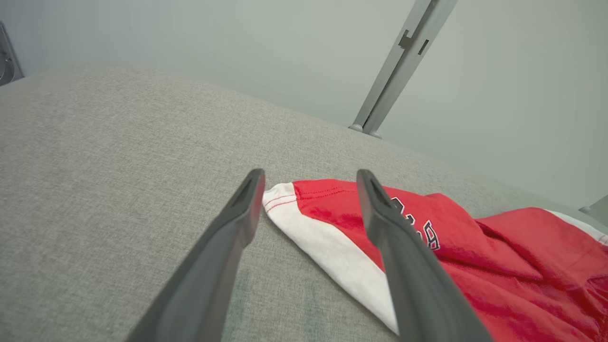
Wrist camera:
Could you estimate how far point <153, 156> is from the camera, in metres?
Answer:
Maybe 0.201 metres.
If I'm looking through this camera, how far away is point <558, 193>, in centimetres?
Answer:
That's 78.7 centimetres.
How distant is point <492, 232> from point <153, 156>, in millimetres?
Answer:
Somewhere around 334 millimetres.
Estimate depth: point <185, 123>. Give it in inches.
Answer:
9.7 inches or so.
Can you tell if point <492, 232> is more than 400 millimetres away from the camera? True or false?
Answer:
False
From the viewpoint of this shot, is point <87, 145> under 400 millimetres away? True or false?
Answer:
True
